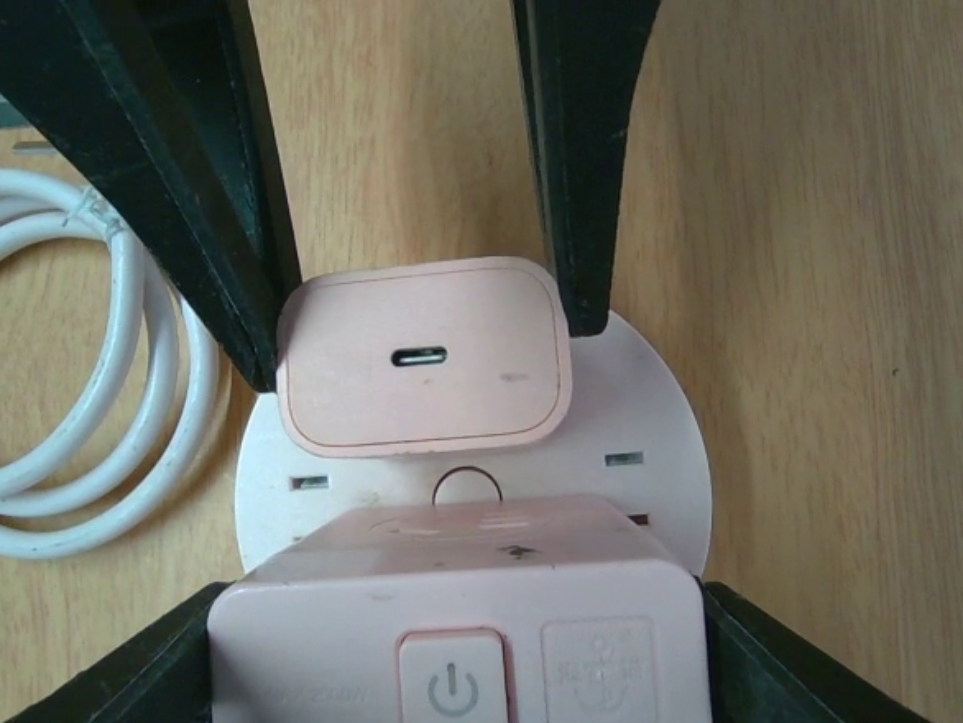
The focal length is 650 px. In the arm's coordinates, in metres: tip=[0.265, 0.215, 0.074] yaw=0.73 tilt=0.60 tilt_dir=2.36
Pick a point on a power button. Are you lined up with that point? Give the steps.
Power button: at (452, 672)
Where the gripper would land if it went straight down: (464, 618)
Offset right in the picture: about 0.000 m
Offset up in the picture: about -0.001 m
Picture right, in the arm's axes = (cos(yaw), sin(yaw)) = (cos(0.73), sin(0.73)) = (0.745, 0.667)
Picture up, in the arm's axes = (-sin(yaw), cos(yaw)) = (-0.667, 0.745)
Move = offset right * picture right + offset up * picture up = 0.000 * (0.745, 0.667) + (-0.001) * (-0.667, 0.745) = (0.001, -0.001) m
Target = tip + move = (0.265, 0.215) + (0.001, -0.001) = (0.266, 0.214) m
Distance to move = sqrt(0.001^2 + (-0.001)^2) = 0.001 m
Lined up (within 0.02 m)? 0.001 < 0.02, so yes
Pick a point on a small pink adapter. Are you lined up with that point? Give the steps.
Small pink adapter: at (434, 357)
Where the gripper would land if it went straight down: (464, 618)
Offset right in the picture: about -0.004 m
Offset up in the picture: about 0.037 m
Picture right, in the arm's axes = (cos(yaw), sin(yaw)) = (cos(0.73), sin(0.73)) = (0.745, 0.667)
Picture up, in the arm's axes = (-sin(yaw), cos(yaw)) = (-0.667, 0.745)
Move = offset right * picture right + offset up * picture up = -0.004 * (0.745, 0.667) + 0.037 * (-0.667, 0.745) = (-0.028, 0.025) m
Target = tip + move = (0.265, 0.215) + (-0.028, 0.025) = (0.237, 0.240) m
Distance to move = sqrt((-0.028)^2 + 0.025^2) = 0.038 m
Lined up (within 0.02 m)? 0.038 >= 0.02, so no
